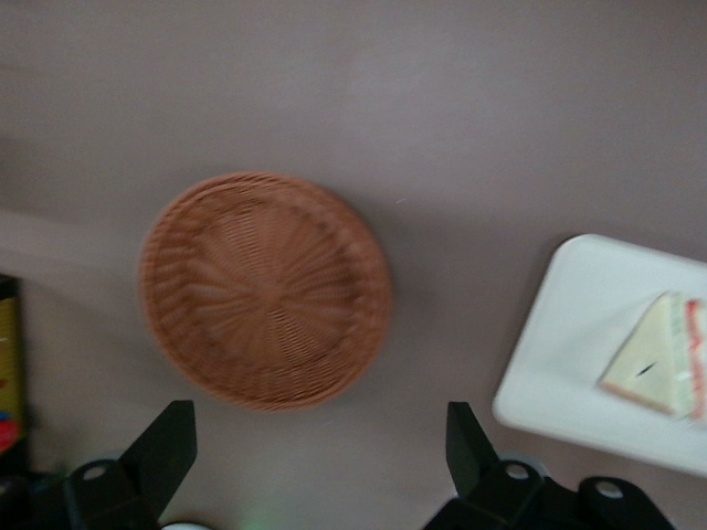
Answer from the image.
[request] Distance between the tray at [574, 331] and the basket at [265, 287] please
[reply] 387 mm
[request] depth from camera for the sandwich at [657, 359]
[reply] 528 mm
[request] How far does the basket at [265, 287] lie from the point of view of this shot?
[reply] 535 mm
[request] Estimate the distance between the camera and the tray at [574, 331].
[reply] 526 mm
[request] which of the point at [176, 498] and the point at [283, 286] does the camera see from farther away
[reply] The point at [176, 498]
